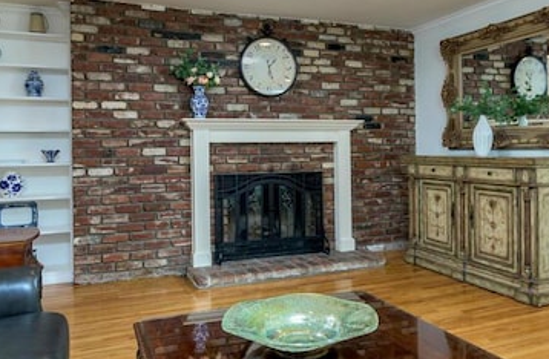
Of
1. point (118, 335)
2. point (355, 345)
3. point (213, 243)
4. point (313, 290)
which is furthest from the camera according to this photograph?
point (213, 243)

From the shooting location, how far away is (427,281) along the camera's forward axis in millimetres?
4127

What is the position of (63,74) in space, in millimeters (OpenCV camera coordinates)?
(-1887, -946, 4510)

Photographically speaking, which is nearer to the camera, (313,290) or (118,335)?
(118,335)

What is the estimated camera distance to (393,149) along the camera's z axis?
5.37m

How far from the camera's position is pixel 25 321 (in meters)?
1.98

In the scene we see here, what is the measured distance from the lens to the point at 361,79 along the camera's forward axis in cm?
519

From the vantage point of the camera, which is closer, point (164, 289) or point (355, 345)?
point (355, 345)

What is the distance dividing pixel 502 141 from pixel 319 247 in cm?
195

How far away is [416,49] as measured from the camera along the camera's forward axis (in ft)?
17.7

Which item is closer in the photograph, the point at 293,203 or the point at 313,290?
the point at 313,290

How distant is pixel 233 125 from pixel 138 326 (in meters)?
2.78

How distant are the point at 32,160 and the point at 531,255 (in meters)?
4.12

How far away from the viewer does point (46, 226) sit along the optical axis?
14.6ft

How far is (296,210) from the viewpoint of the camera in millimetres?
4911

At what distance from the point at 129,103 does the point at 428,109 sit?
3034mm

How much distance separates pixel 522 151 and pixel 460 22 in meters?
1.44

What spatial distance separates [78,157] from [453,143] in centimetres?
347

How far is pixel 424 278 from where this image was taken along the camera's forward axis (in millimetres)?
4224

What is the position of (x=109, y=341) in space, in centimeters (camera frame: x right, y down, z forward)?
(-97, 96, 301)

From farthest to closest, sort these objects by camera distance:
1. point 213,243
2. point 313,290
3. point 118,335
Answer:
point 213,243 → point 313,290 → point 118,335

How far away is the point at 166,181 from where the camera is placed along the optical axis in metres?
4.50

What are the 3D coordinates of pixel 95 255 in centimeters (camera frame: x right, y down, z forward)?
(-151, 64, 430)
